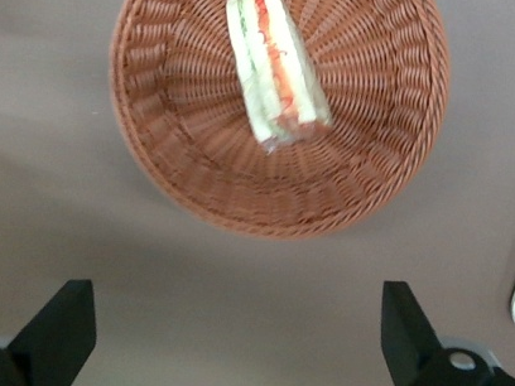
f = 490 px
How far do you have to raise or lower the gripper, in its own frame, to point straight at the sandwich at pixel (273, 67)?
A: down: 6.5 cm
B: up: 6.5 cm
B
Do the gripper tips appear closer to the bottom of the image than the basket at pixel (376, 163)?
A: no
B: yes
B
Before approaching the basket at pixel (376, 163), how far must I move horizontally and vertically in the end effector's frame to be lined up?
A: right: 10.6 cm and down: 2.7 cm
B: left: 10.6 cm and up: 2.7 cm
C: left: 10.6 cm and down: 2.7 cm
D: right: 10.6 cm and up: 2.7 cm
A
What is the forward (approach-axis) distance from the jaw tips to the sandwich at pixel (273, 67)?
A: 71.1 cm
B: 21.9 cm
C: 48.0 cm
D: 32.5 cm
B
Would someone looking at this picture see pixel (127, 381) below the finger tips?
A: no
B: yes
B
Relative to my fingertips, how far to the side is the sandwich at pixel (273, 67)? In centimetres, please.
Right: 0.9 cm
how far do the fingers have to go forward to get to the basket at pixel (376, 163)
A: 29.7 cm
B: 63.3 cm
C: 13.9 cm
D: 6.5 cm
A
